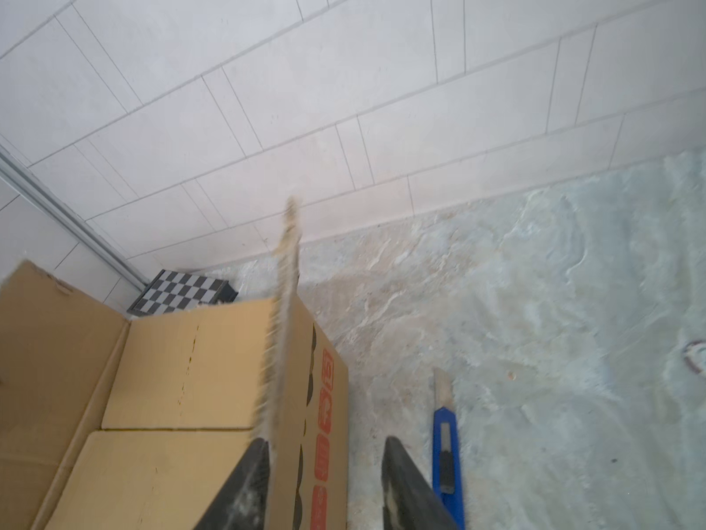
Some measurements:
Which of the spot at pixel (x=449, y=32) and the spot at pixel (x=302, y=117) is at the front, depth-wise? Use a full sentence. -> For the spot at pixel (x=449, y=32) versus the spot at pixel (x=302, y=117), closer to the camera is the spot at pixel (x=449, y=32).
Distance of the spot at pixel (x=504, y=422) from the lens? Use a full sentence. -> The spot at pixel (x=504, y=422) lies at roughly 33.4 cm from the camera.
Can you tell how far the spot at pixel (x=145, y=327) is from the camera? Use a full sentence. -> The camera is separated from the spot at pixel (x=145, y=327) by 30.1 cm.
